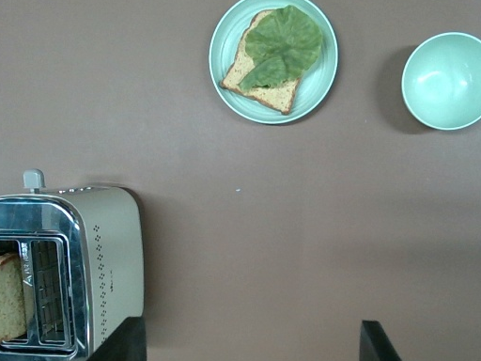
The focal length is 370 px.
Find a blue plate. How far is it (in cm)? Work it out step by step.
Position in the image: (318, 80)
Opposite edges: (209, 57), (337, 57)
Apparent span = 337 - 209 = 128 px
Actual span ≈ 20.1 cm
Distance = focal length × actual span / apparent span = 370 × 20.1 / 128 = 58.1 cm
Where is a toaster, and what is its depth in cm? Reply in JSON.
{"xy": [76, 238], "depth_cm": 45.5}
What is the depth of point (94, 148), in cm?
62.1
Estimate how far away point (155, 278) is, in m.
0.638
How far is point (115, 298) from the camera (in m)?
0.529
